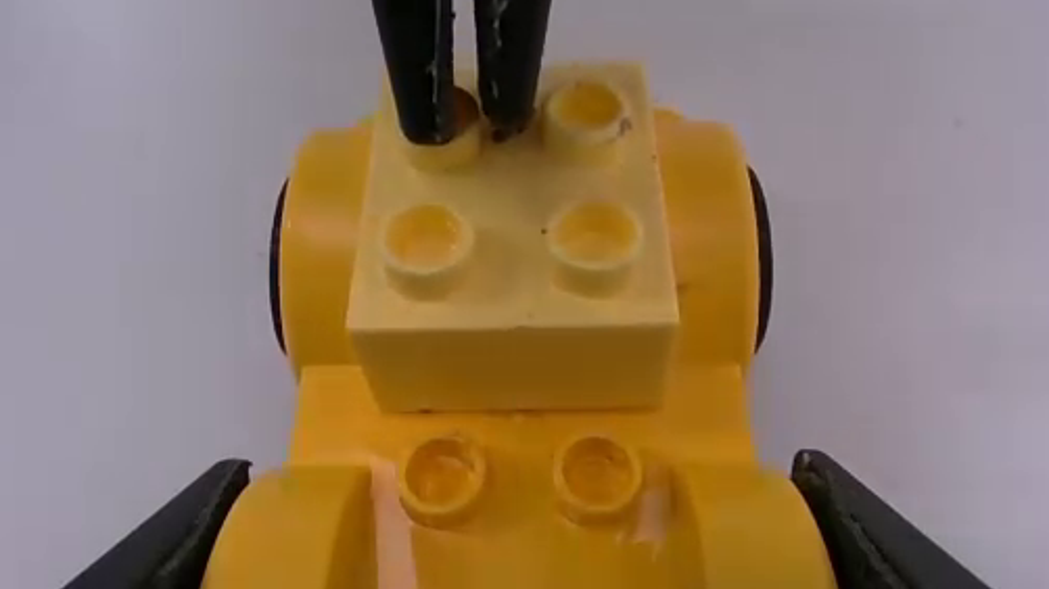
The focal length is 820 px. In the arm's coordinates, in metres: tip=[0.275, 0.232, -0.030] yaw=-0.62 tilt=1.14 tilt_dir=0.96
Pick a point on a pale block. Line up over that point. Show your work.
Pale block: at (517, 354)
Where the gripper would land: (524, 504)
Offset right in the image: about 0.000 m
Offset up in the image: about 0.007 m
Image right, in the arm's axes = (cos(yaw), sin(yaw)) = (cos(-0.62), sin(-0.62)) = (0.814, -0.581)
Image up, in the arm's axes = (-sin(yaw), cos(yaw)) = (0.581, 0.814)
Move = offset right * image right + offset up * image up = 0.000 * (0.814, -0.581) + 0.007 * (0.581, 0.814) = (0.004, 0.006) m
Target = tip + move = (0.275, 0.232) + (0.004, 0.006) = (0.279, 0.238) m
Distance to move = sqrt(0.004^2 + 0.006^2) = 0.007 m
Lined up before the move (within 0.02 m)? 0.007 < 0.02, so yes
